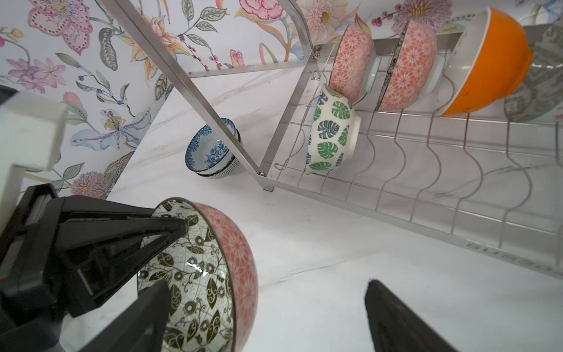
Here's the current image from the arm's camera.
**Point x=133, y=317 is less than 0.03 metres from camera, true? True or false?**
False.

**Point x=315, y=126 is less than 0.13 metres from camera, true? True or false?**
False.

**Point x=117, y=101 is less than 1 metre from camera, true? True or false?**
True.

